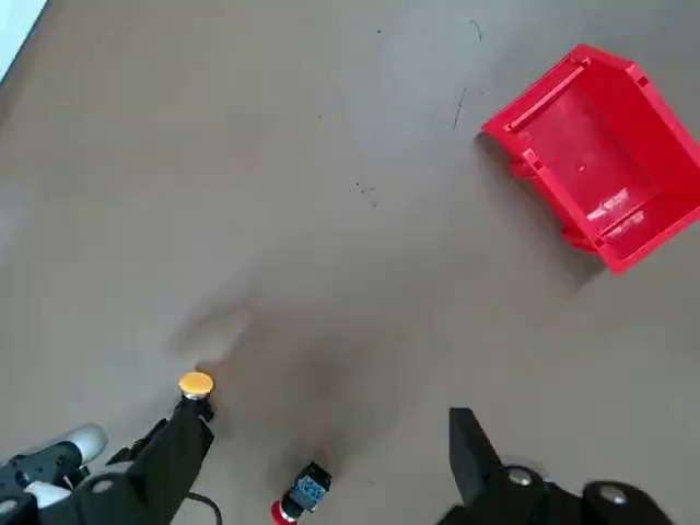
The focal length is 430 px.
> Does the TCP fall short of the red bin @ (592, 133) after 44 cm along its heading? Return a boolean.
false
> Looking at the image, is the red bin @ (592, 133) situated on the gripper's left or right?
Easy: right.
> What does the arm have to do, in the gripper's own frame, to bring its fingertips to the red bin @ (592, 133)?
Move 24.5 cm right, 15.2 cm up and 28.0 cm forward.
